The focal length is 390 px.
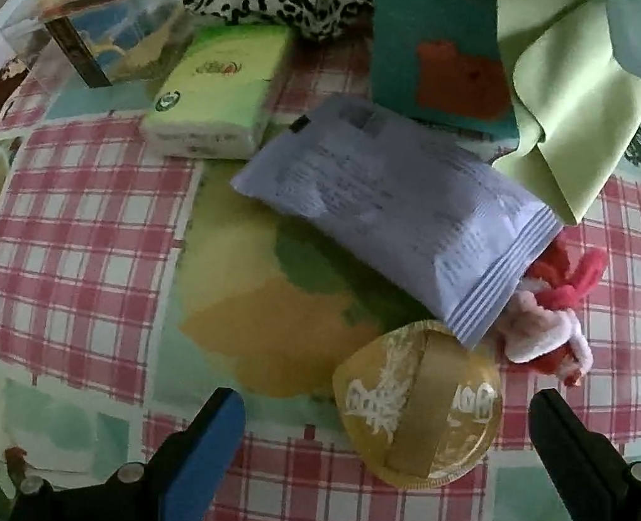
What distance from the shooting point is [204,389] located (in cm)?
16.0

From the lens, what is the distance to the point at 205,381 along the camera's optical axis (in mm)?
162

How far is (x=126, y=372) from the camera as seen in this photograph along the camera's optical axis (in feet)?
0.541

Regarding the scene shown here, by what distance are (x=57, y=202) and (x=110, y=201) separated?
0.152 ft

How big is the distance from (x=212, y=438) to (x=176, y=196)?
0.137 m

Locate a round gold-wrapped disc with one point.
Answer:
[421,413]

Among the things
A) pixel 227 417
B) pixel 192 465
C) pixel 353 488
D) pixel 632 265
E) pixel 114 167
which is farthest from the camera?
pixel 114 167

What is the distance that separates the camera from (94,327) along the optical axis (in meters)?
0.173

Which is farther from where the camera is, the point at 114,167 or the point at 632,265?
the point at 114,167

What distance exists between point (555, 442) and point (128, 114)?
27.7 cm

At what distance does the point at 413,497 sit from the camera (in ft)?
0.451

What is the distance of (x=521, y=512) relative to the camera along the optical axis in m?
0.130

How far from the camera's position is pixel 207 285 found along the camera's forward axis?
0.176 metres

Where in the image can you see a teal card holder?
[440, 38]

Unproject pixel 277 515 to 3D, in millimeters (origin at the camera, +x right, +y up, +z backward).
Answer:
(-23, -107, -139)

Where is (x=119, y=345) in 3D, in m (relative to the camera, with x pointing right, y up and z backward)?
(-0.101, -0.039, -0.169)

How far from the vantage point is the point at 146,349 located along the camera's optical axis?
0.552 feet

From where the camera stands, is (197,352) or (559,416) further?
(197,352)
